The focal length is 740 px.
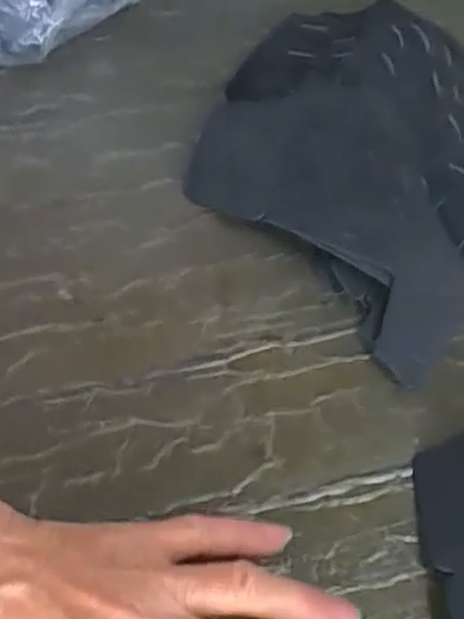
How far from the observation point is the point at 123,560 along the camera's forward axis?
277mm

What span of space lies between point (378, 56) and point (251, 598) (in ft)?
1.097

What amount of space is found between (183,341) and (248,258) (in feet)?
0.225

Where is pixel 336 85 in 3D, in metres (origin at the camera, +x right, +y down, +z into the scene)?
(0.063, -0.138, 0.455)

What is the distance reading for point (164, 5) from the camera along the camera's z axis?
1.892ft

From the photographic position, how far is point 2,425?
1.109 feet

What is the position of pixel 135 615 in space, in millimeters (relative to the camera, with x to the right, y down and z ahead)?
(-34, 106, 261)

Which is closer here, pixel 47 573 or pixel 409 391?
pixel 47 573

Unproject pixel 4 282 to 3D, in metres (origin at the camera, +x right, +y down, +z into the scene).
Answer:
(-0.123, -0.015, 0.389)

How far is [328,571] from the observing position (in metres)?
0.316

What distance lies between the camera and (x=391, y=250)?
0.406 metres

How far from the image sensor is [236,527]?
300mm

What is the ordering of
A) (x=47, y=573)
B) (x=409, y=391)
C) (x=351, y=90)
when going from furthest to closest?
1. (x=351, y=90)
2. (x=409, y=391)
3. (x=47, y=573)

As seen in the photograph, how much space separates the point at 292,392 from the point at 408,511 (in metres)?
0.074

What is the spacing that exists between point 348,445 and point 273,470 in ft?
0.127

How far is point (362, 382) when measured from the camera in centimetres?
37.6

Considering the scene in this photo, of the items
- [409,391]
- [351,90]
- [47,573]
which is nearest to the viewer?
[47,573]

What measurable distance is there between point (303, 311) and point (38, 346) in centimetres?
13.9

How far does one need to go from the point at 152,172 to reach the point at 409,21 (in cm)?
21.0

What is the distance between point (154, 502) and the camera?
325 millimetres

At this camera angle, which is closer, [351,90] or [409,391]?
[409,391]

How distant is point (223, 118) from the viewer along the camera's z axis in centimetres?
46.2
